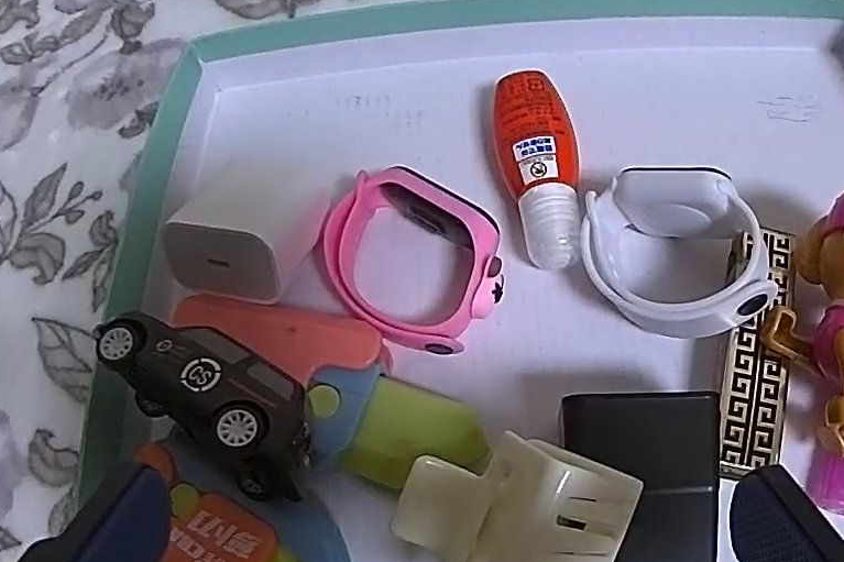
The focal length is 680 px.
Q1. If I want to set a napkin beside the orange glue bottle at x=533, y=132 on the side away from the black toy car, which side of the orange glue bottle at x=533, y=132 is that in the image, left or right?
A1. right

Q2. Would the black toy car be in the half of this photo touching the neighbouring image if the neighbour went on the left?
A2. yes

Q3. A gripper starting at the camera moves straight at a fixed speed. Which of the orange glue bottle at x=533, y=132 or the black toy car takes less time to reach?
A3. the black toy car

